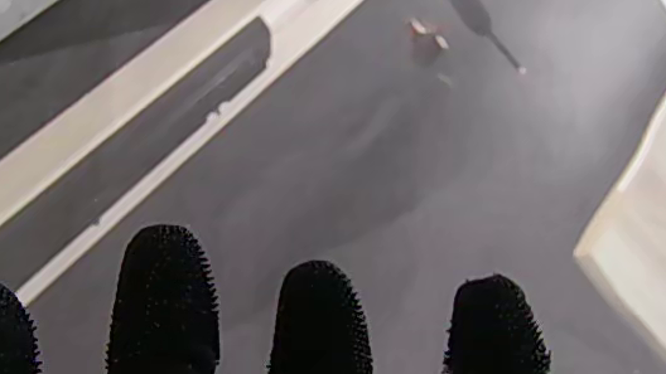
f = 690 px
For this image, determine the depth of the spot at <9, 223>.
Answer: 557 millimeters
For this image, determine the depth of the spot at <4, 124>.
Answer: 580 millimeters
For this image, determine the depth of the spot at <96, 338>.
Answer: 569 millimeters
